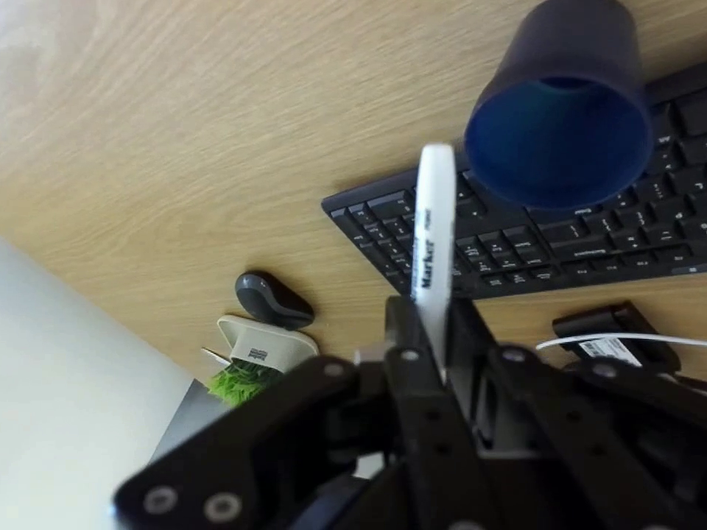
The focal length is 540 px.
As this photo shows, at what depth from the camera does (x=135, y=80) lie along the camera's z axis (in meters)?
0.42

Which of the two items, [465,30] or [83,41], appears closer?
[465,30]

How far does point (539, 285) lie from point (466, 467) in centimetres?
36.7

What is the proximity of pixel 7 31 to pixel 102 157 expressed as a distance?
13.0 cm

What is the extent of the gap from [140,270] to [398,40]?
19.69 inches

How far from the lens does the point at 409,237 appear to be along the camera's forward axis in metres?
0.43

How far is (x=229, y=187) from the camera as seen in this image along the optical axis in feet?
1.60

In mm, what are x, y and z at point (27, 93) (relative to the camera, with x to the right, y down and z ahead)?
(-292, -154, 475)

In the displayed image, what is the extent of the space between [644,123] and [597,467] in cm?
18.3

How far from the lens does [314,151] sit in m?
0.42

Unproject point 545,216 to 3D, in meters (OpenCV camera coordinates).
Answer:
(0.127, -0.032, 0.363)

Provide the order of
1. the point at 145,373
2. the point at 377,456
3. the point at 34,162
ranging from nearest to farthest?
the point at 377,456 → the point at 34,162 → the point at 145,373

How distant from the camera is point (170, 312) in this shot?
2.535 ft

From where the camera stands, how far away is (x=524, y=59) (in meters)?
0.23

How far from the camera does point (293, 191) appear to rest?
46.2cm

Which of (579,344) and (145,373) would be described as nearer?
(579,344)

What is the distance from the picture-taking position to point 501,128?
260mm

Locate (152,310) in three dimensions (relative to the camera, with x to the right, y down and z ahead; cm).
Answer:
(-29.9, 6.7, 79.1)

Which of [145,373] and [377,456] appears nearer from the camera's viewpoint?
[377,456]

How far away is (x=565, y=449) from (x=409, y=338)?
55mm

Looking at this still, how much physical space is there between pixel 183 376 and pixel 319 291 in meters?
0.64

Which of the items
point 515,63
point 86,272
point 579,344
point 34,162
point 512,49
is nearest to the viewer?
point 515,63

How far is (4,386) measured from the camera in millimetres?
839
